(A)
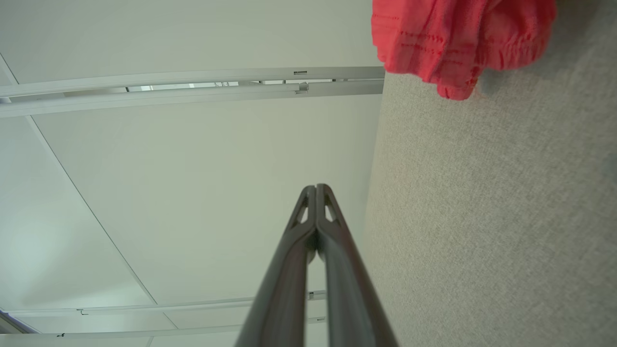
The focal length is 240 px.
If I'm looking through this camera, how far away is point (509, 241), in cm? 15.4 centimetres.
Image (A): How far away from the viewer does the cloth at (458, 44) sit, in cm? 10.6 centimetres.
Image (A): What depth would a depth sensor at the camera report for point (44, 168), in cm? 71.6 centimetres.
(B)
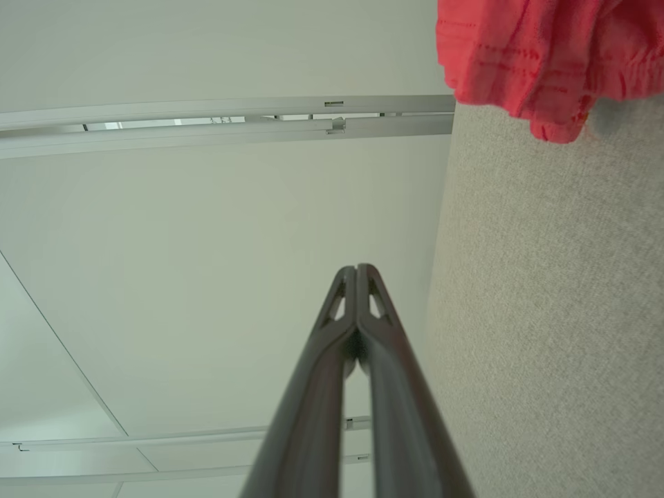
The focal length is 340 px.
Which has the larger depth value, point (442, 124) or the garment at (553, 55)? Point (442, 124).
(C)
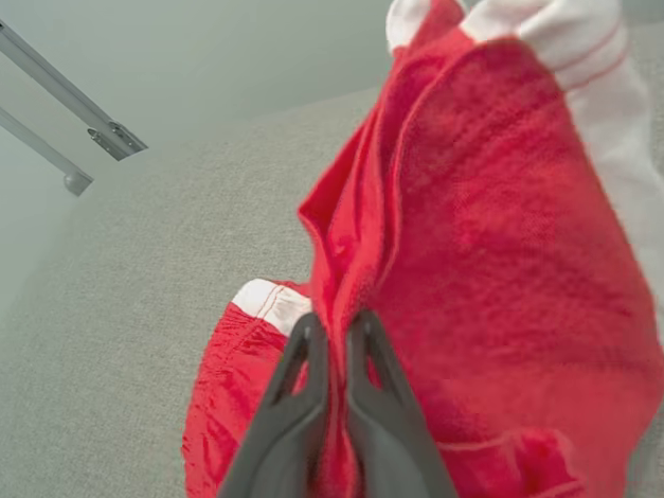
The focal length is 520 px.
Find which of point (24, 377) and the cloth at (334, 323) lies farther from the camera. Point (24, 377).
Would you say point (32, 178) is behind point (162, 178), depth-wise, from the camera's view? Yes.
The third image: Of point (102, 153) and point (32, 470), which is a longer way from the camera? Point (102, 153).
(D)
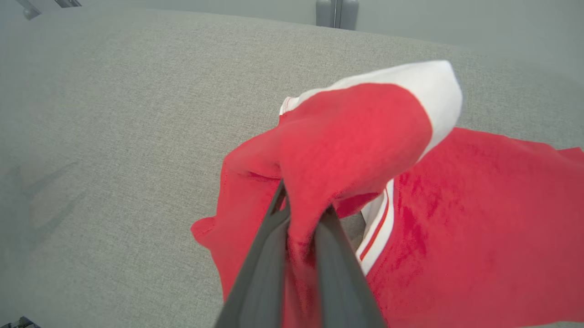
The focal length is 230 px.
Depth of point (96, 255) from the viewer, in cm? 24.2 centimetres.
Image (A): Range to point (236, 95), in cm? 66.2 centimetres.
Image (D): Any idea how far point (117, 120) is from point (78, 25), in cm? 29.5 centimetres.
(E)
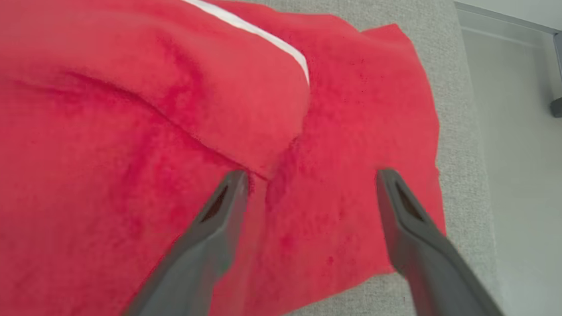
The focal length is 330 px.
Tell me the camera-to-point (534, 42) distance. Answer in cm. 73.2 centimetres.
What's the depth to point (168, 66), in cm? 11.4 centimetres.
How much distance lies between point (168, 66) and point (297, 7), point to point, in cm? 16.8 centimetres.
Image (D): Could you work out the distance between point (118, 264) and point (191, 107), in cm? 19.7 centimetres.
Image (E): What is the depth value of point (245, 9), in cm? 18.2 centimetres.
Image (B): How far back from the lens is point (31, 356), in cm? 93.9 centimetres.
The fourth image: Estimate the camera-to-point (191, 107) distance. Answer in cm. 28.9 centimetres.
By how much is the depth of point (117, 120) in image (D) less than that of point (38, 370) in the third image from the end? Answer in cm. 13.7 centimetres.
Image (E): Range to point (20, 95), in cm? 10.5 centimetres.
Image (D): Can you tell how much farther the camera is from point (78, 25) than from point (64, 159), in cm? 12.3 centimetres.
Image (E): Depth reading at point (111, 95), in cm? 11.3 centimetres.
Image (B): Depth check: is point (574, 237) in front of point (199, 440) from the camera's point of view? Yes.
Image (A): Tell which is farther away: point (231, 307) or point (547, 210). Point (231, 307).
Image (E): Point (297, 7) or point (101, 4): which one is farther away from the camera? Point (297, 7).
